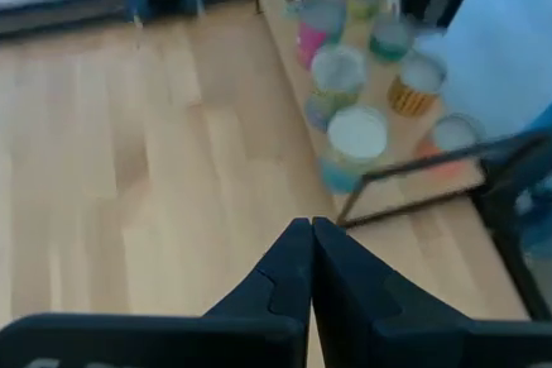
Left or right: where is the cans @ (358, 132) relative to the jaws? Tell me briefly. Right, as far as I can tell.
Question for the scene: gripper goes 200mm ahead in its facing direction — is the cans @ (358, 132) still beyond it? Yes or no? yes
